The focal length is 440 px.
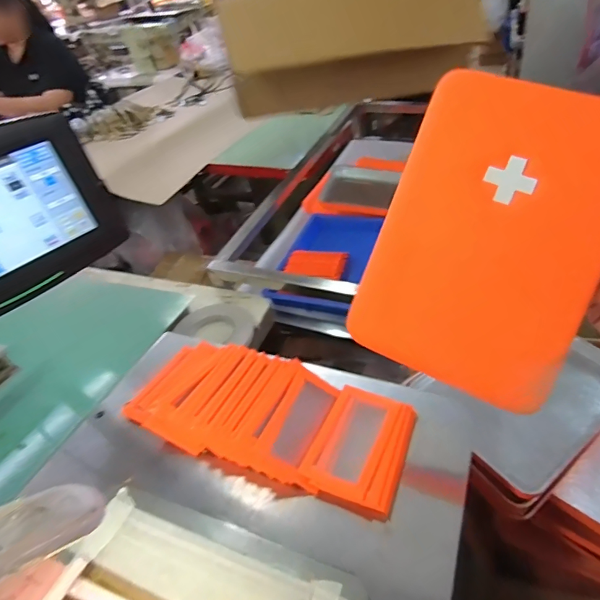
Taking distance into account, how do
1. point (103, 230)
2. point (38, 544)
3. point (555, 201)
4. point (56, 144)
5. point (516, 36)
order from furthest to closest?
point (516, 36), point (103, 230), point (56, 144), point (555, 201), point (38, 544)

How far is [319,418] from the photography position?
431mm

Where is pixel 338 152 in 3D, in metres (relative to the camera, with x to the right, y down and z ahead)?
(0.119, -0.450, 1.293)

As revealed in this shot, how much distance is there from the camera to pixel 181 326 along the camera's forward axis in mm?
731

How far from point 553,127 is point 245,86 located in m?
0.68

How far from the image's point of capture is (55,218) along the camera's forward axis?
0.41m

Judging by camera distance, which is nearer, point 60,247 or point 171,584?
point 171,584

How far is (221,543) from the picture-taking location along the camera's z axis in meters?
0.38

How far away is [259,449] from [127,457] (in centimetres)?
35.1

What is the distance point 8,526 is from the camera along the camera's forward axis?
0.665 ft

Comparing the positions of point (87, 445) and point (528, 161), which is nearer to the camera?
point (528, 161)

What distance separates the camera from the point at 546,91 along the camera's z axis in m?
0.31

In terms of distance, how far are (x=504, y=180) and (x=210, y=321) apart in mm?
533

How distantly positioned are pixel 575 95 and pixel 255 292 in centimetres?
61.4

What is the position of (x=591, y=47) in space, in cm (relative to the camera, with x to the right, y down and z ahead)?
(90.6, -78.3, 123.9)

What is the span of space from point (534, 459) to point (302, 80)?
2.508 ft

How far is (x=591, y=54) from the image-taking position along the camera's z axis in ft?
4.12

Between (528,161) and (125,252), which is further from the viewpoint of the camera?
(125,252)

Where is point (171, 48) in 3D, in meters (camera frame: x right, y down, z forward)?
(-0.602, -1.187, 2.030)

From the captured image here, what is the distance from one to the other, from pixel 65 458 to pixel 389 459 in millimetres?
535

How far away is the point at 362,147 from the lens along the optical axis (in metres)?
1.27

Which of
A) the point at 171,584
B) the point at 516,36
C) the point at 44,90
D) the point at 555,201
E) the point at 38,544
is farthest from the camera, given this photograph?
the point at 516,36

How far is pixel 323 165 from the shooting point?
1320 millimetres
